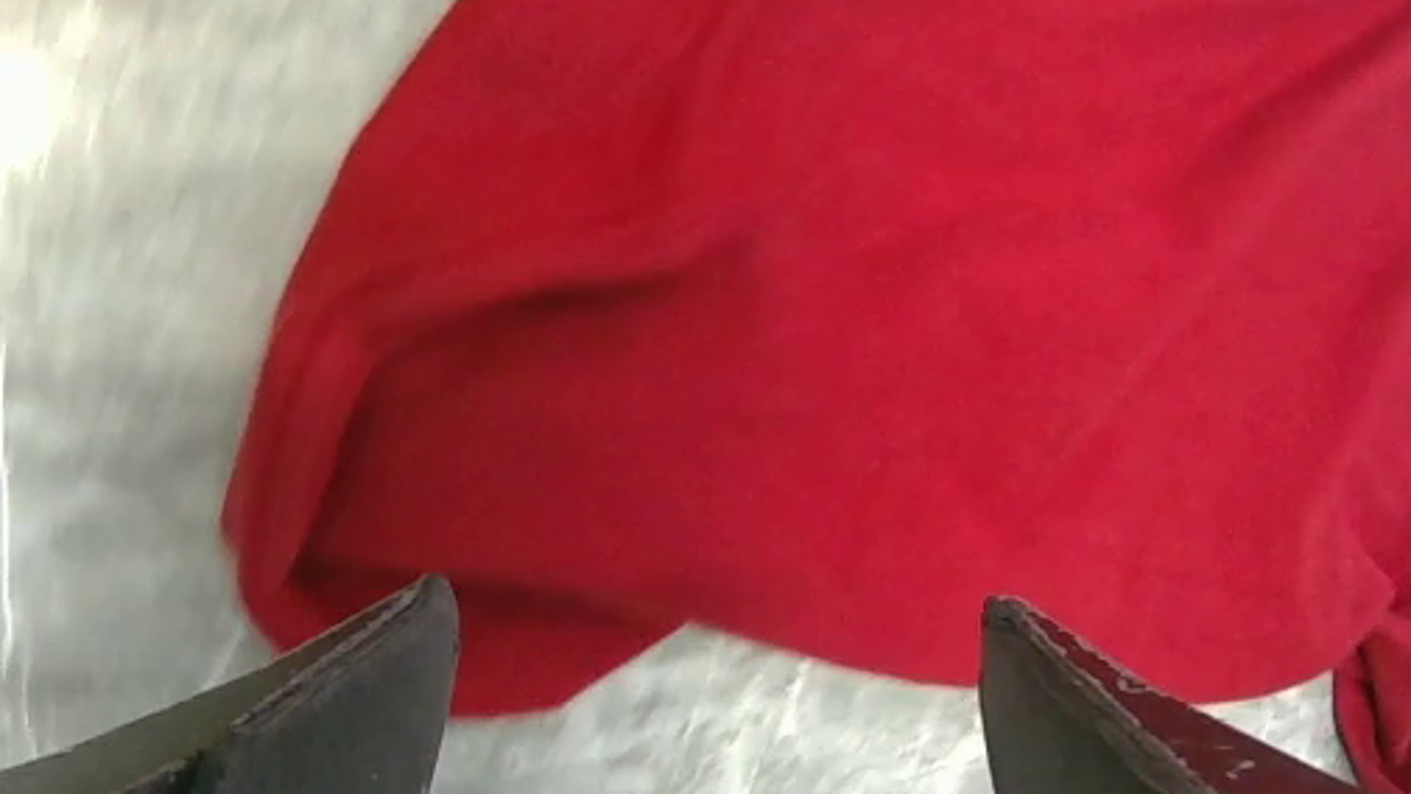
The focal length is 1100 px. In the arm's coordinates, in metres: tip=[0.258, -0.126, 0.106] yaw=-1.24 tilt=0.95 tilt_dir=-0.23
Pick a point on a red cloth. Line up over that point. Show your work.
Red cloth: at (884, 219)
Where the gripper would land: (478, 531)
Error right in the picture ≈ 0.109 m
Error up in the picture ≈ 0.068 m
Picture right, in the arm's axes = (cos(yaw), sin(yaw)) = (cos(-1.24), sin(-1.24)) = (0.325, -0.946)
Picture up, in the arm's axes = (-sin(yaw), cos(yaw)) = (0.946, 0.325)
Move = error right * picture right + error up * picture up = 0.109 * (0.325, -0.946) + 0.068 * (0.946, 0.325) = (0.100, -0.081) m
Goal = tip + move = (0.258, -0.126) + (0.100, -0.081) = (0.358, -0.207) m
Distance to move = sqrt(0.100^2 + (-0.081)^2) = 0.129 m
Already lined up (within 0.02 m)? 0.129 >= 0.02, so no
